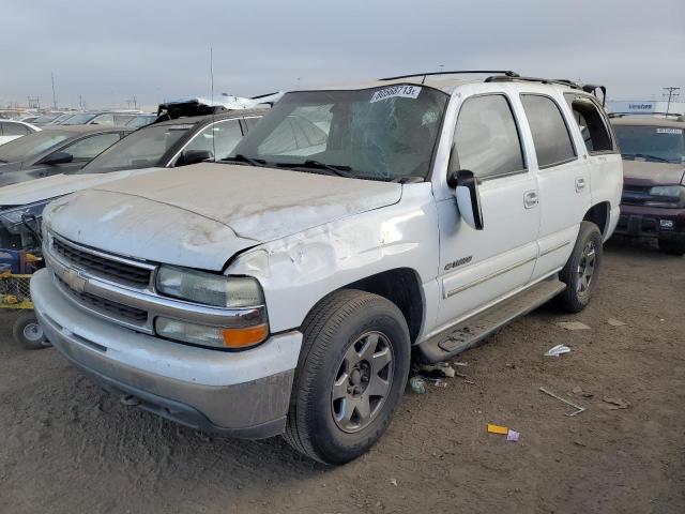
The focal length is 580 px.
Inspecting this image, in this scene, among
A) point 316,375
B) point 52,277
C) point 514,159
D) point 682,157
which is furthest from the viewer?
point 682,157

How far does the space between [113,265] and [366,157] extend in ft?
5.15

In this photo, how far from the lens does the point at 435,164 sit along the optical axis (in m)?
3.30

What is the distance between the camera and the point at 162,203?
9.30ft

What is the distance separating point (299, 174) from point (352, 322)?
3.74ft

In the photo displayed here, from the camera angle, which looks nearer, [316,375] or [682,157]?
[316,375]

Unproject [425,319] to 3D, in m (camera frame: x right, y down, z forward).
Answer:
(0.47, 0.35, 3.26)

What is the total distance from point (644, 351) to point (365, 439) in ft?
8.72

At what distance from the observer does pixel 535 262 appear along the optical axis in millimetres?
4223

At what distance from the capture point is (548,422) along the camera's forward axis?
3.38 meters

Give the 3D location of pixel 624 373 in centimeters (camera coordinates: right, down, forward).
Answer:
(198, 82, 405)

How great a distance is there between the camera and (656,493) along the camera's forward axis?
9.02 ft

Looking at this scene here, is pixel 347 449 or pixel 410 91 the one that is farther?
pixel 410 91

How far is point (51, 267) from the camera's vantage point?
317 cm

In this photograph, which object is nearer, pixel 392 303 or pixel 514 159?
pixel 392 303

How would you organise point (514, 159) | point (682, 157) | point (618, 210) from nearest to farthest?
point (514, 159), point (618, 210), point (682, 157)

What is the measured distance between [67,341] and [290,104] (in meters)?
2.33

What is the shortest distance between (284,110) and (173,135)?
2.30 meters

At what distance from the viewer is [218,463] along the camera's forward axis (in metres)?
2.99

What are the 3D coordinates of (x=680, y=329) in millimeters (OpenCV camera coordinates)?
(2853, 610, 4875)

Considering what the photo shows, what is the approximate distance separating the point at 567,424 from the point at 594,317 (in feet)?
6.89

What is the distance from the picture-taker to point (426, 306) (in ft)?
10.6

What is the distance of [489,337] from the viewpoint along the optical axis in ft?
15.3
